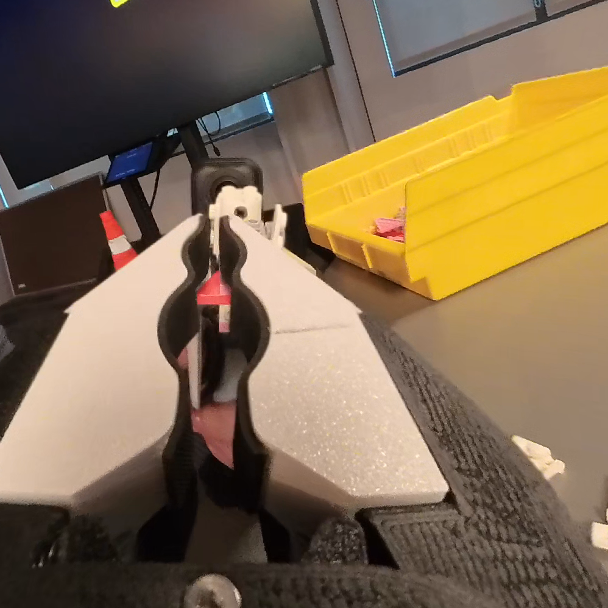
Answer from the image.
The point at (x=136, y=315) appears at a camera distance of 9.2 cm.
In this image, the depth of the point at (x=50, y=470) is roughly 6.4 cm.
From the camera's viewpoint, the farther of the point at (x=196, y=151) and the point at (x=194, y=378) is the point at (x=196, y=151).
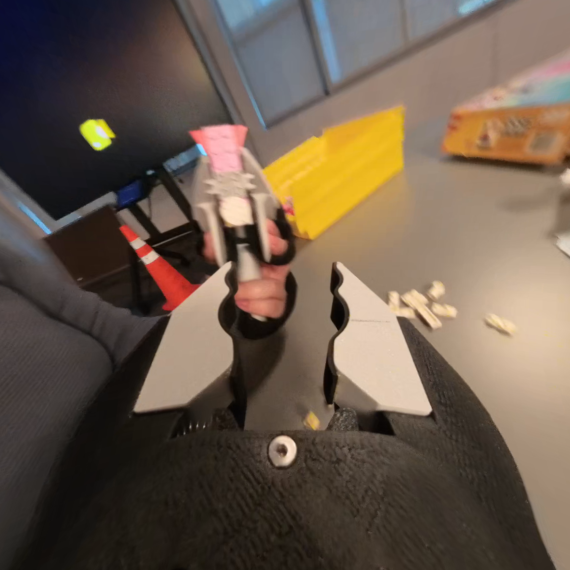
The point at (x=521, y=375) appears at a camera distance of 15.8 cm.
In this image, the depth of the point at (x=7, y=168) is roughly 161.7 cm.
From the camera's viewpoint, the farther of the point at (x=479, y=208) and the point at (x=468, y=333) is the point at (x=479, y=208).
